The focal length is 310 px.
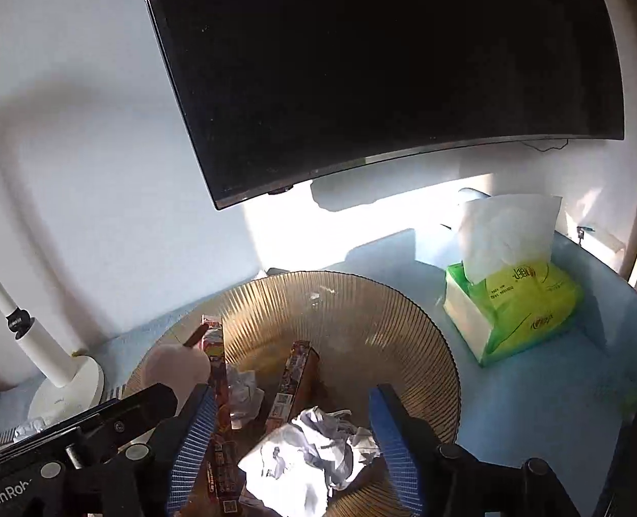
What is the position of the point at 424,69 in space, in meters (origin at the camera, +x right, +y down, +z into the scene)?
(0.114, -0.202, 0.274)

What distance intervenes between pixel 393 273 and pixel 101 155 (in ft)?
1.306

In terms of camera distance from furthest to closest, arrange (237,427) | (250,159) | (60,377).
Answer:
(60,377) → (250,159) → (237,427)

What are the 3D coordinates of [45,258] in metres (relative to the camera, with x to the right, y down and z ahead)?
(-0.363, -0.018, 0.306)

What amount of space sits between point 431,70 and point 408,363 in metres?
0.293

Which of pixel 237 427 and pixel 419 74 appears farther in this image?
pixel 419 74

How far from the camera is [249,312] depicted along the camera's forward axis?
310 millimetres

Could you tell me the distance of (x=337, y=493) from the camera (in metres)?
0.181

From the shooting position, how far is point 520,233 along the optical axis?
0.881ft

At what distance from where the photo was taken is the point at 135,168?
31.7cm

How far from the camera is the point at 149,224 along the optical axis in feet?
1.158

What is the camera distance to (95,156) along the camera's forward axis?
11.39 inches

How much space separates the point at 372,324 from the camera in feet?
0.891

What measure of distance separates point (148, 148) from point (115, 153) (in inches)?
1.63

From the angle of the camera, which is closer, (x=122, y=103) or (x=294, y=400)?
(x=294, y=400)

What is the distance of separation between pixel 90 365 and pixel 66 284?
0.120m

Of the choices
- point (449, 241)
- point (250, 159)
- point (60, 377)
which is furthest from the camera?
point (449, 241)

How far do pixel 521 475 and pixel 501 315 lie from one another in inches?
8.37

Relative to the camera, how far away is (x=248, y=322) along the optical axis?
0.310 m

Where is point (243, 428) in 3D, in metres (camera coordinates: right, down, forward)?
(-0.064, 0.146, 0.238)

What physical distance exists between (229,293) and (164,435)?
0.792 ft

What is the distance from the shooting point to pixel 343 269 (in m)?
0.445
